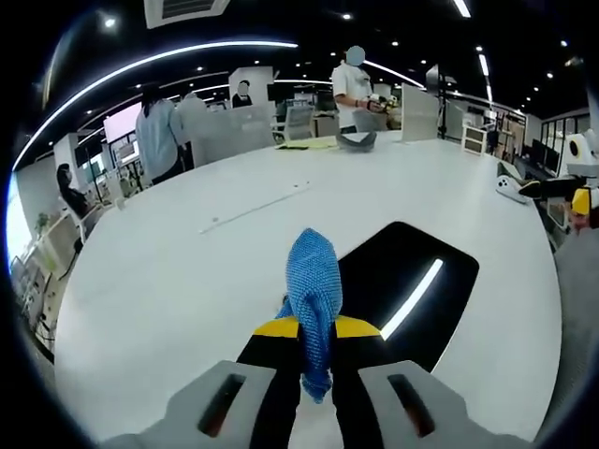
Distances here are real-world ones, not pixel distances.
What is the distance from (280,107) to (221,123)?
335.6cm

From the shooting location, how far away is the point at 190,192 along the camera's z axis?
1.674ft

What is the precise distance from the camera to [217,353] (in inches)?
5.72

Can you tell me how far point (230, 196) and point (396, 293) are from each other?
0.402m

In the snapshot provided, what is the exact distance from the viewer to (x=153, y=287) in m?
0.210

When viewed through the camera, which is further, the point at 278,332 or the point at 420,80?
the point at 420,80

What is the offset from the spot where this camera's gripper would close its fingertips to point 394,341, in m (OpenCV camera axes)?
(0.077, 0.050, 0.019)

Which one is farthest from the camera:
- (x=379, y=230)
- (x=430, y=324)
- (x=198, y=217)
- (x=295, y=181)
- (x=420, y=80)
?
(x=420, y=80)

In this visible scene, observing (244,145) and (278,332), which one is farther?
(244,145)

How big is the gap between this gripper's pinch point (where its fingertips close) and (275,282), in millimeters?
105

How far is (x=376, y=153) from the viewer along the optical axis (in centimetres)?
71.8

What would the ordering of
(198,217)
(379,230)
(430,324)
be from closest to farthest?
1. (430,324)
2. (379,230)
3. (198,217)

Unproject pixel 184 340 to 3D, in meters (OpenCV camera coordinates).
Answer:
(-0.132, 0.116, 0.152)

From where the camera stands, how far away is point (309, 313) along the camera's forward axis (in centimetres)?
9.7

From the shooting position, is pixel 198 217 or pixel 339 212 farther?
pixel 198 217

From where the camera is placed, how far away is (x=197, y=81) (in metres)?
4.240

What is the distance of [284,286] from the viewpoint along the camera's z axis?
0.709 ft

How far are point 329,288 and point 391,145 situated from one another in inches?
38.84

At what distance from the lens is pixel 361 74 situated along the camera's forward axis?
126.5cm

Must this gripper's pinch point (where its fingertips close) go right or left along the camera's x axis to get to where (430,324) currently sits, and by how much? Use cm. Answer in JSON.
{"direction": "right", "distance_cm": 11.9}

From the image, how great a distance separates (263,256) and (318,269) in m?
0.154

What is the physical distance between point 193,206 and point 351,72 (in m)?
1.639

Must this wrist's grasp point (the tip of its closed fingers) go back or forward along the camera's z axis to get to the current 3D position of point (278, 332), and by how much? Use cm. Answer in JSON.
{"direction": "back", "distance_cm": 4.2}

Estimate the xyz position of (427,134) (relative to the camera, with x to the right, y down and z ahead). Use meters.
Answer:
(0.866, -0.703, 1.157)

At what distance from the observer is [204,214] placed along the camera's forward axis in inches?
14.77

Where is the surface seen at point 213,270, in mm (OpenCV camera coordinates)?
(-130, 56, 239)

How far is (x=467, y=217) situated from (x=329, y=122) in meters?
4.294
